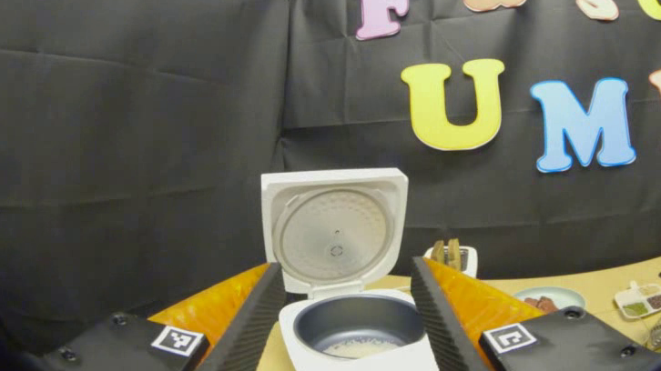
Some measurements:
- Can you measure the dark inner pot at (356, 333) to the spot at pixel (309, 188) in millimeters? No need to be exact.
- 362 millimeters
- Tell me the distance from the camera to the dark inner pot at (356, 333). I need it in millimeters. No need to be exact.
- 530 millimeters
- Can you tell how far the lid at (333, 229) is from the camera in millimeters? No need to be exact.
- 514 millimeters
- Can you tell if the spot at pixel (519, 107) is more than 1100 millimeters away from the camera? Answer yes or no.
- No
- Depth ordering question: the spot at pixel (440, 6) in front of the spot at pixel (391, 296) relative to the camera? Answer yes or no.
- No
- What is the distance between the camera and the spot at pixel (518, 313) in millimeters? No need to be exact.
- 83 millimeters
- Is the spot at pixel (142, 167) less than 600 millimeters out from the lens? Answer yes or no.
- No
